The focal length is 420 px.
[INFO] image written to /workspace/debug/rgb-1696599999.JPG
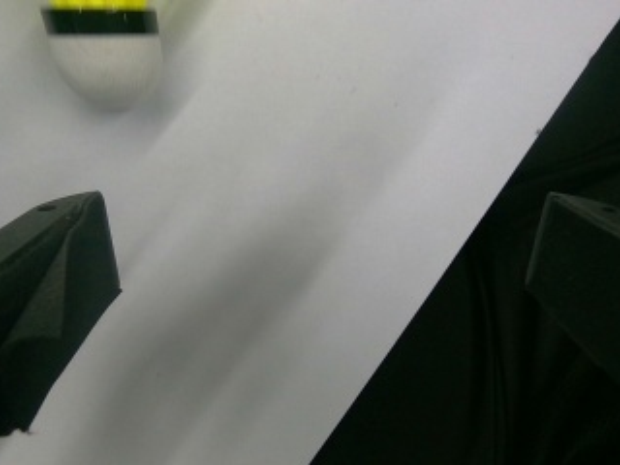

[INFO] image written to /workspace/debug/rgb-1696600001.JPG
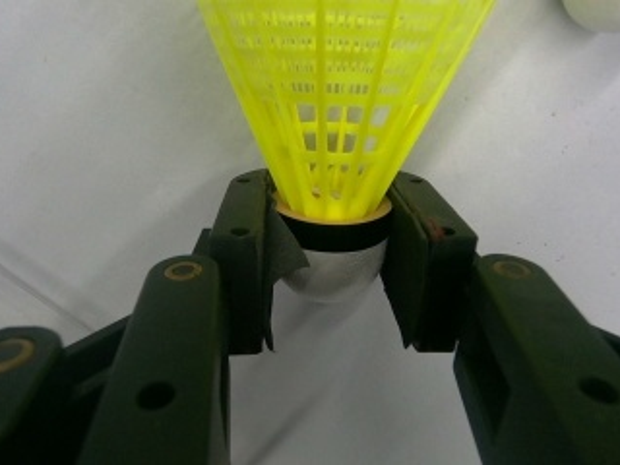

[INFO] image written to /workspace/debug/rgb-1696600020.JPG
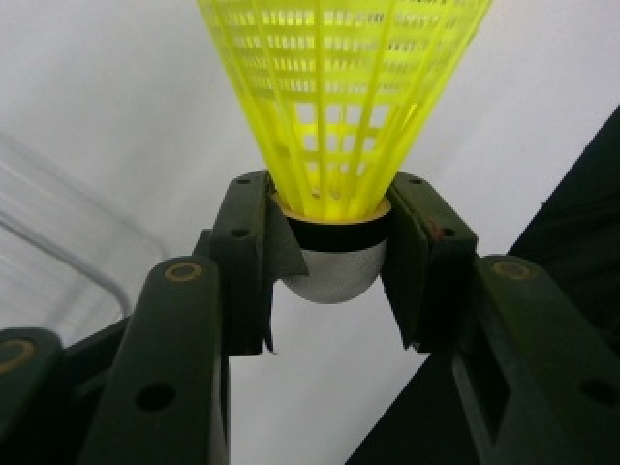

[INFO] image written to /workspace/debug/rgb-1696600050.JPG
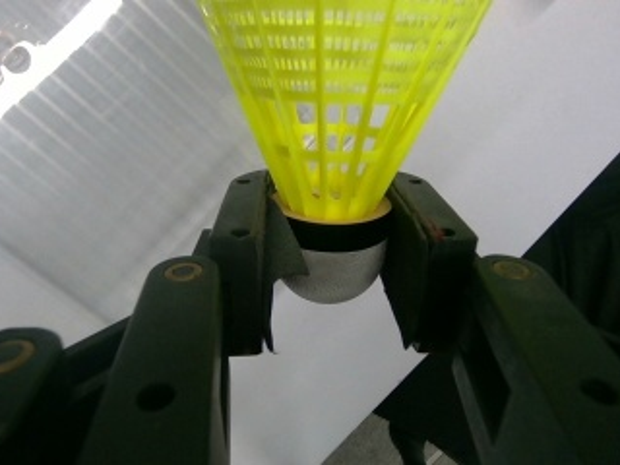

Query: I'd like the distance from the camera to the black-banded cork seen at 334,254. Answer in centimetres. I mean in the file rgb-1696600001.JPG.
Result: 8.7
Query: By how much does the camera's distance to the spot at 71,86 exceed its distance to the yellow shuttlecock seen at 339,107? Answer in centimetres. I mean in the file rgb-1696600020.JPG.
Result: 8.8
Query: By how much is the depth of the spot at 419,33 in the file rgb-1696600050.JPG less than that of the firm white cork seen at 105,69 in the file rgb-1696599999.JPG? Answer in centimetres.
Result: 3.0
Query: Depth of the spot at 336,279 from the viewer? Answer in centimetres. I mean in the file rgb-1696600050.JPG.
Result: 10.1
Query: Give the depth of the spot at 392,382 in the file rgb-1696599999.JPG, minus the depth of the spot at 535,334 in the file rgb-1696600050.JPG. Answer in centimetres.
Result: 16.9
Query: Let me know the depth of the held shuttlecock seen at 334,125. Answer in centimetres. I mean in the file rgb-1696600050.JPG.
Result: 8.3
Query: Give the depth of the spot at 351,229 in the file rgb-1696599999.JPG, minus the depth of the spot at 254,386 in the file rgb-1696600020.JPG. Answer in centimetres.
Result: -5.5
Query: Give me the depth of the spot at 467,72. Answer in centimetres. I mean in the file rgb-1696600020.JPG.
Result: 20.2
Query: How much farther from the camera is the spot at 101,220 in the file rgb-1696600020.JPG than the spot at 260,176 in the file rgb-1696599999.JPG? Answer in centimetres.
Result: 4.0
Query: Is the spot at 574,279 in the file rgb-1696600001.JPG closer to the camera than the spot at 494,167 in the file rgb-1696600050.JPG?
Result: yes
